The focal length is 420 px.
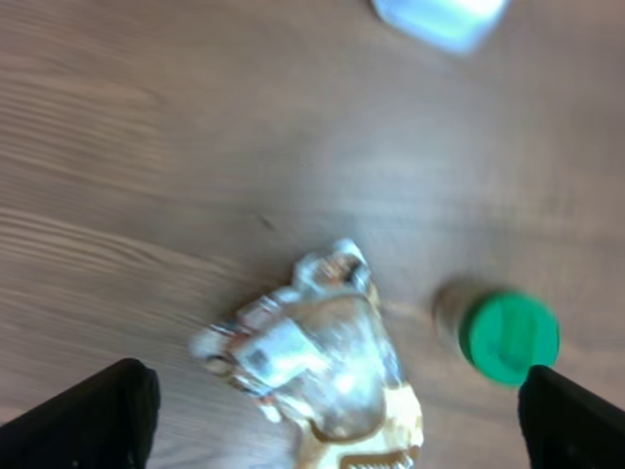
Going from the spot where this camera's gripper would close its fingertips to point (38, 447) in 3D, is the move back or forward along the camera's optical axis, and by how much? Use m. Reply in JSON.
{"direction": "back", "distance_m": 0.031}

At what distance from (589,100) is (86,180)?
1.454 ft

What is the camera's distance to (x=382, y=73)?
0.36 m

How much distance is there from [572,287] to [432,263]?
0.13 meters

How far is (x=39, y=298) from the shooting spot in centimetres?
36.2

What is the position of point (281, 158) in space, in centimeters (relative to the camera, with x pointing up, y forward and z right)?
(6.5, 36.2, -2.6)

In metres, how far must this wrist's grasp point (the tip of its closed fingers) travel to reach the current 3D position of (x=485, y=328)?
0.22

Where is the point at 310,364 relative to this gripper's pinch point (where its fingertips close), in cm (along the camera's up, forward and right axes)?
(-6.3, 22.4, -0.5)

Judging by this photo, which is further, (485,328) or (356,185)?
(356,185)

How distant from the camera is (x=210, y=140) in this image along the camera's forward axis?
0.36m

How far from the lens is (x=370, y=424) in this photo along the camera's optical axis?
0.32 metres

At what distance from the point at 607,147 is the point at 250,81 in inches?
12.74

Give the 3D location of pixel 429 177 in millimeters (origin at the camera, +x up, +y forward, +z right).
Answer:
(49, 365, 102)

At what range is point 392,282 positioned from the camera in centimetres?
36.8

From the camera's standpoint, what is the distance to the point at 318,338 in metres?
0.32

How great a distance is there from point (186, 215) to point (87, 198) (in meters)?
0.08

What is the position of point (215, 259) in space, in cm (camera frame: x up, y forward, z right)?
(-2.2, 36.4, -8.2)

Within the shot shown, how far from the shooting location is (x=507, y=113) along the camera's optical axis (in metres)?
0.36

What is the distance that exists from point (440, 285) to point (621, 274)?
17.1 centimetres

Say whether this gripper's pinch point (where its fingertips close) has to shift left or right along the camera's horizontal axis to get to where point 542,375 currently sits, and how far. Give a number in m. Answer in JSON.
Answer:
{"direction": "right", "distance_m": 0.044}

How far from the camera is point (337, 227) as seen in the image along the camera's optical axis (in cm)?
36.5

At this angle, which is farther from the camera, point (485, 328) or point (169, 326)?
point (169, 326)

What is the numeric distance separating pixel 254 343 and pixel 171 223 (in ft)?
0.42

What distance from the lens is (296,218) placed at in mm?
364
